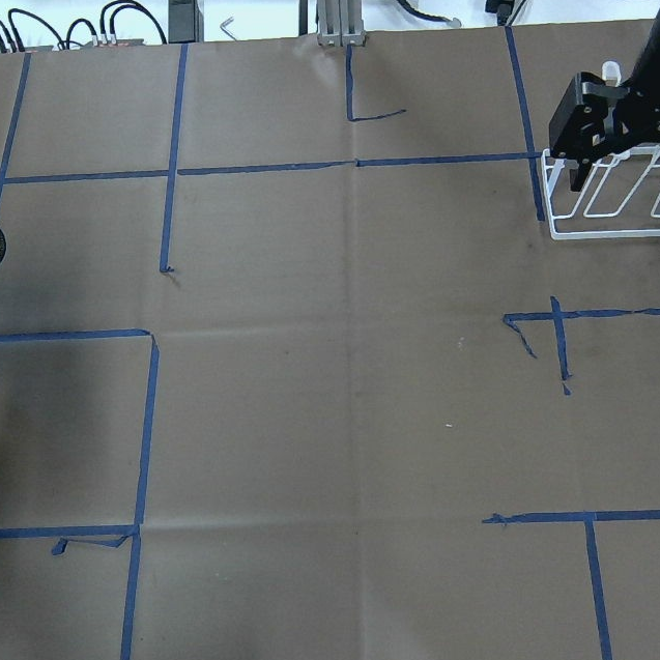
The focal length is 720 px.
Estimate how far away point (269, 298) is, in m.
0.905
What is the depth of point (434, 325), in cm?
87.4
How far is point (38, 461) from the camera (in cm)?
83.3
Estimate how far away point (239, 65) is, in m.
1.070
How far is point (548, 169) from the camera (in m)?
0.942
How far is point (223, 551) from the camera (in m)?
0.781
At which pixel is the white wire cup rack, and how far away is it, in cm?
(641, 193), 93.7 cm
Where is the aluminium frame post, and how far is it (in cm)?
(339, 21), 102.9 cm
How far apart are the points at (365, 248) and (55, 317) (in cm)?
40.1
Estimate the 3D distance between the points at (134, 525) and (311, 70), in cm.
67.2
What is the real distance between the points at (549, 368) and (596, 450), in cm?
10.6
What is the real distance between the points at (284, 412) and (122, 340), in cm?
22.8
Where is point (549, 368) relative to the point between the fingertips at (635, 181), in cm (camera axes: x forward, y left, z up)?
28.8, -1.8, -15.7
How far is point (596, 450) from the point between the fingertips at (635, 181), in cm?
35.4
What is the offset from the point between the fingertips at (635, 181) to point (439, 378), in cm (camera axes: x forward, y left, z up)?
29.1, 11.0, -16.9
